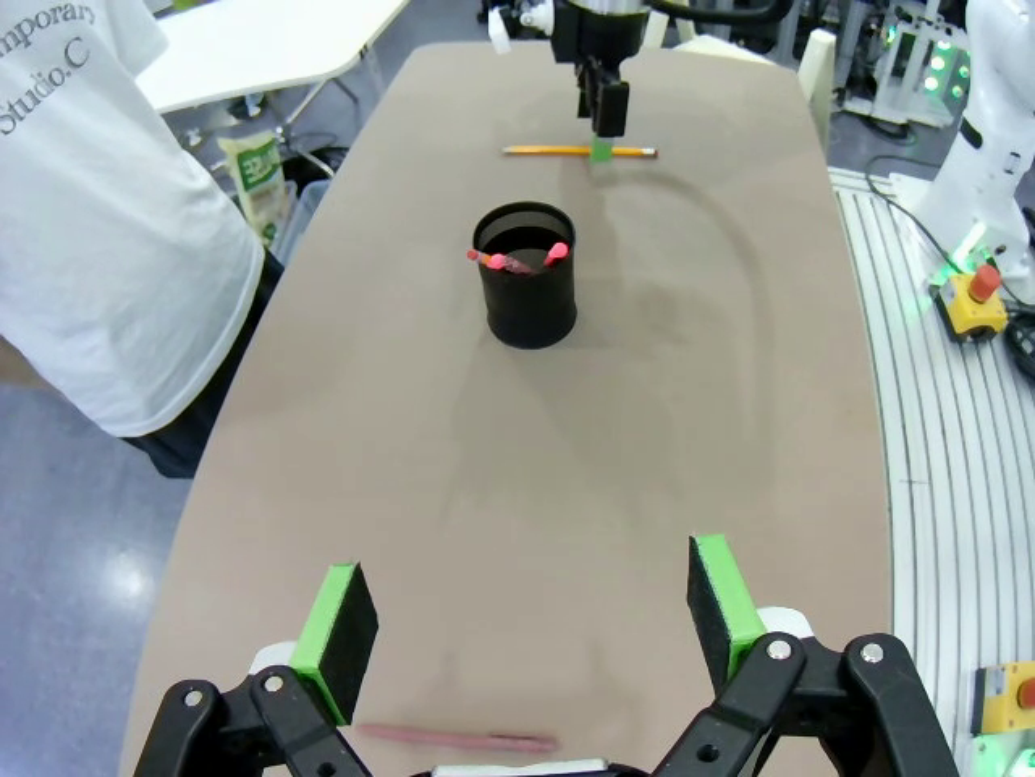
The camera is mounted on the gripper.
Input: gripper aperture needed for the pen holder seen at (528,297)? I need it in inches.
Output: 2.9 inches
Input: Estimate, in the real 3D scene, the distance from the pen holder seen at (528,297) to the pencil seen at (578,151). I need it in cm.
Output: 29.3 centimetres
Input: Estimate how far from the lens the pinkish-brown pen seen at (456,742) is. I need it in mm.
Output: 363 millimetres
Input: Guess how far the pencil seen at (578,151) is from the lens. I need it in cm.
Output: 64.7 centimetres
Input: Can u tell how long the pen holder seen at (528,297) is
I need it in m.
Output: 0.127 metres
